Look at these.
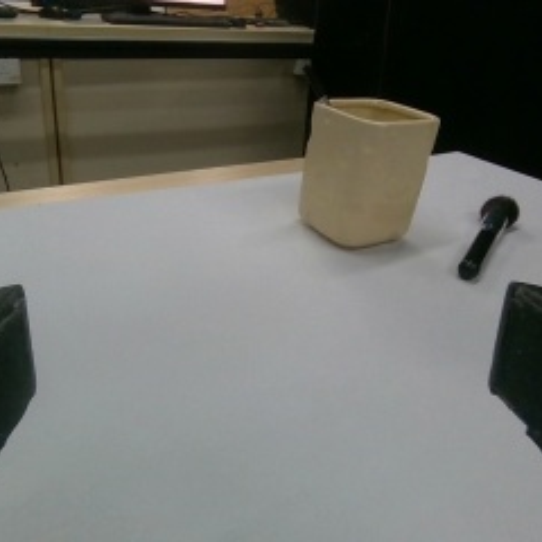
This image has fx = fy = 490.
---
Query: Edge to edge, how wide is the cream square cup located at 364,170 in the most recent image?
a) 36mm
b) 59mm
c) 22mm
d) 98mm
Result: d
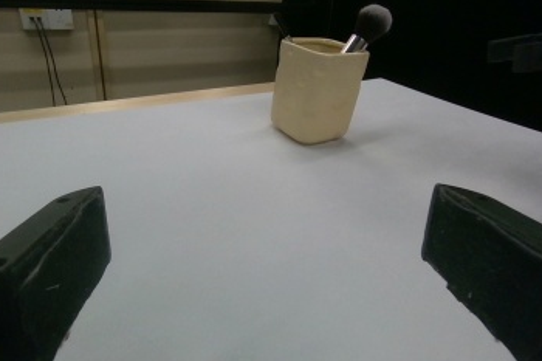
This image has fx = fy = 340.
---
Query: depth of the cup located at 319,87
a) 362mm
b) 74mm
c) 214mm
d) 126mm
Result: a
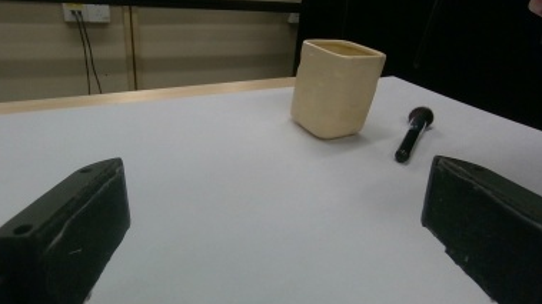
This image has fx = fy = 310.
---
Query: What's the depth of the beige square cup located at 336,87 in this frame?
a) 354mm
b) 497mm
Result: a
